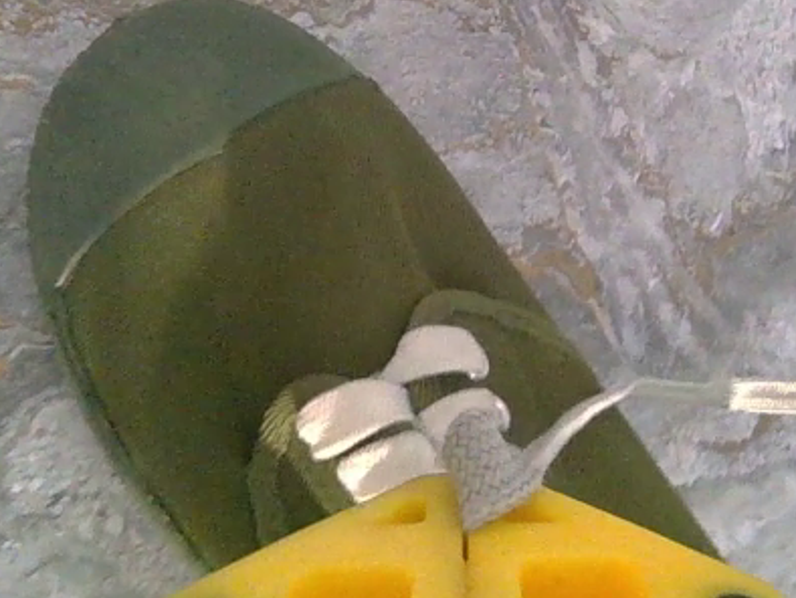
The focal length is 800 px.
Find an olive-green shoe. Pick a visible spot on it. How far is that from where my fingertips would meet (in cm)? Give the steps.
Where the fingertips would meet: pixel (455, 517), depth ≈ 9.3 cm
Olive-green shoe: pixel (253, 239), depth ≈ 16.7 cm
Forward = object depth - fingertip depth = 16.7 - 9.3 = 7.4 cm
Right of the fingertips ≈ -4.1 cm
Down from the fingertips ≈ -3.1 cm
Straight-line distance = √(forward² + right² + down²) = √(7.4² + (-4.1)² + (-3.1)²) = 9.0 cm
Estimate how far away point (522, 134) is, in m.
0.255
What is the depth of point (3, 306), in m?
0.180
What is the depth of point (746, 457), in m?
0.250
